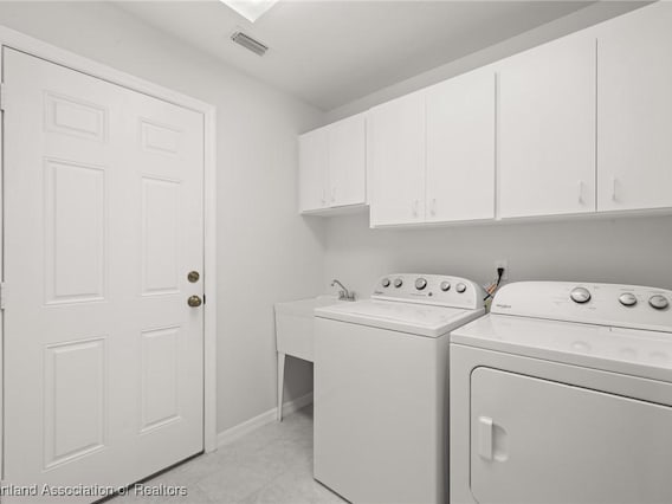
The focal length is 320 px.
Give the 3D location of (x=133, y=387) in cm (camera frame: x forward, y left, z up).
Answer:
(171, 105, -70)

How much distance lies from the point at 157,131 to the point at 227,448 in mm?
1925

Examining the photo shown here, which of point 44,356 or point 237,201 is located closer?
point 44,356

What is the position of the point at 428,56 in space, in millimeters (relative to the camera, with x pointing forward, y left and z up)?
(2007, -596, 1246)

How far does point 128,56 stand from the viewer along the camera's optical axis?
170 cm

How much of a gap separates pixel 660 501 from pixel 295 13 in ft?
7.80

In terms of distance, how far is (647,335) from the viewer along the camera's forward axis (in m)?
1.17

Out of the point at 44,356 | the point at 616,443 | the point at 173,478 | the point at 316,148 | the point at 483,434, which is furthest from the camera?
the point at 316,148

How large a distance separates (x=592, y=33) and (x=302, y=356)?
2.25 m

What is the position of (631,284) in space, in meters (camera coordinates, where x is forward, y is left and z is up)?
(1.46, -1.41, -0.16)

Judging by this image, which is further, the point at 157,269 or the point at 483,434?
the point at 157,269

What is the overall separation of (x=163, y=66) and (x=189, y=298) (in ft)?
4.32

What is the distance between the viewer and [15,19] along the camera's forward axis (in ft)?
4.58

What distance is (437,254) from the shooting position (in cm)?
212

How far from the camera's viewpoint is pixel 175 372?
1872mm

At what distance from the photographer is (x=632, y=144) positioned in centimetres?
118

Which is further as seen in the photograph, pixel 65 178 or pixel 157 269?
pixel 157 269

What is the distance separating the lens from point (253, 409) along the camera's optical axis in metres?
2.25

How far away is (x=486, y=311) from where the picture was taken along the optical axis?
5.86ft

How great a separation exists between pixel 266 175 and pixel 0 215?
1.37 meters

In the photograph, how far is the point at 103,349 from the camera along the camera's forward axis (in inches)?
63.8

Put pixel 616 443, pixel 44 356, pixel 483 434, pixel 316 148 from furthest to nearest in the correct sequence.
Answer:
1. pixel 316 148
2. pixel 44 356
3. pixel 483 434
4. pixel 616 443

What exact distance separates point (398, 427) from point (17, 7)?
2380mm
